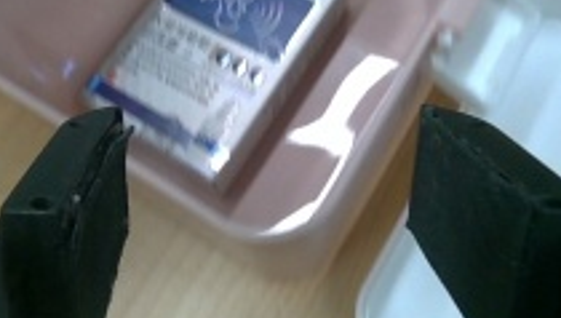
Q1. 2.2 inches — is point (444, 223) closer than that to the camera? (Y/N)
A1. N

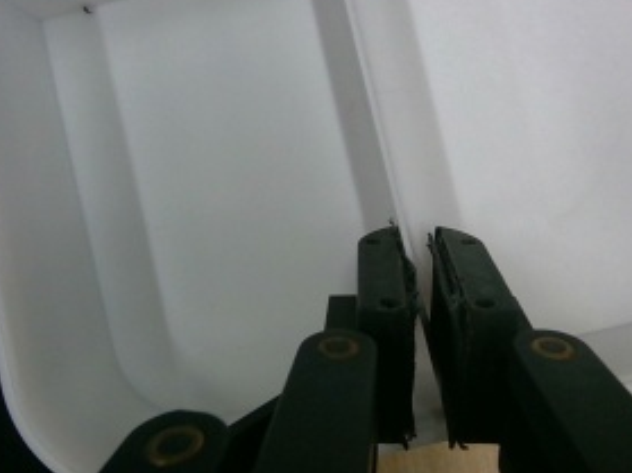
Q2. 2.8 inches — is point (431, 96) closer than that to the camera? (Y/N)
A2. N

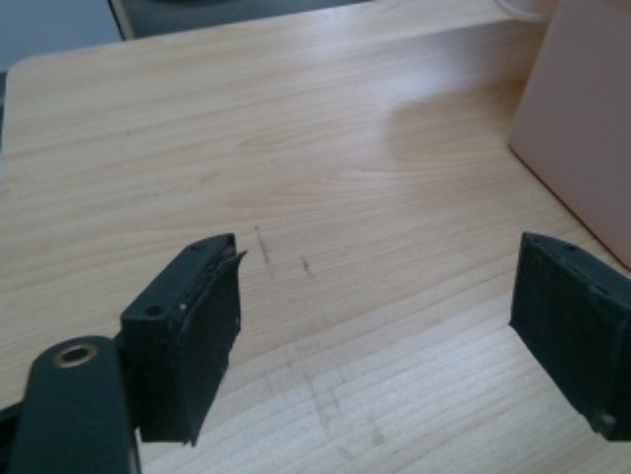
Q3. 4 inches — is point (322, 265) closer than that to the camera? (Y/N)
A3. N

